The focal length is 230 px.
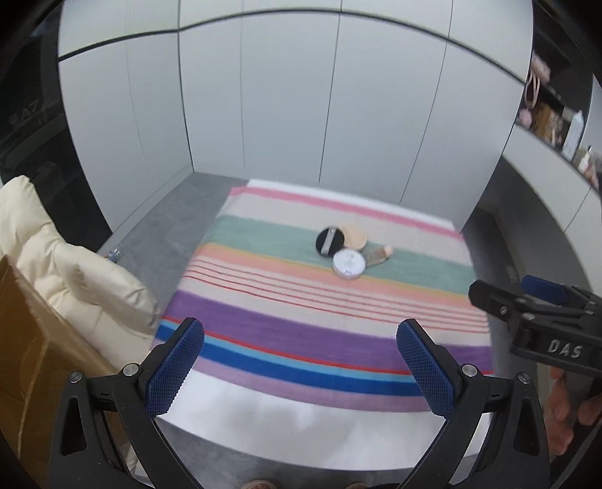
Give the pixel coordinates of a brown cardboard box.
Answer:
(34, 357)

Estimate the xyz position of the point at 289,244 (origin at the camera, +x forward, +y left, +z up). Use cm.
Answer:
(41.8, 1.7, 1.8)

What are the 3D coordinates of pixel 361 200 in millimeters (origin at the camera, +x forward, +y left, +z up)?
(529, -149, 130)

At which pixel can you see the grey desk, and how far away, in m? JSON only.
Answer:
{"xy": [313, 432], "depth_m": 0.219}

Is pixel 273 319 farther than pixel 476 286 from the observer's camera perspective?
Yes

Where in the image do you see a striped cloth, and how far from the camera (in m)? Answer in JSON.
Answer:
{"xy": [263, 312], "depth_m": 0.327}

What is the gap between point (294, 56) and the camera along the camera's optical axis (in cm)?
76.4

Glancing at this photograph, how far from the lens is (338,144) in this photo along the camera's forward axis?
1.05 m

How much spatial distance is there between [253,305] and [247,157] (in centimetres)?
116.3

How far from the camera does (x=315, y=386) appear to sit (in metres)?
0.26

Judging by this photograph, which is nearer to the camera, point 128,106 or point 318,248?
point 318,248

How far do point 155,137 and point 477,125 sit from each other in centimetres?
166.0

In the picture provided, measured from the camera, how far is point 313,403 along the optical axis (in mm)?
245

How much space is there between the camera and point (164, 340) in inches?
10.90

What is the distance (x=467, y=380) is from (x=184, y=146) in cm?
163.6

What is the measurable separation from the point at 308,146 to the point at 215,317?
1045 millimetres

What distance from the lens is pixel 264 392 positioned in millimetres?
250

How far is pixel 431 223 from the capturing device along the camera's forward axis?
0.50 m

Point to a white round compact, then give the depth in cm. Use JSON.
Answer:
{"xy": [348, 264], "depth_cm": 37.6}

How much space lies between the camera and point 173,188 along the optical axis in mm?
1299

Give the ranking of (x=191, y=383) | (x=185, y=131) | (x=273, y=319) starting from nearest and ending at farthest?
(x=191, y=383) → (x=273, y=319) → (x=185, y=131)

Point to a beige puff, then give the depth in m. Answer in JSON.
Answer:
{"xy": [354, 236], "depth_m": 0.420}

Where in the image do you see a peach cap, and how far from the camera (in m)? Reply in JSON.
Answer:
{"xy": [389, 251], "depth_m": 0.395}
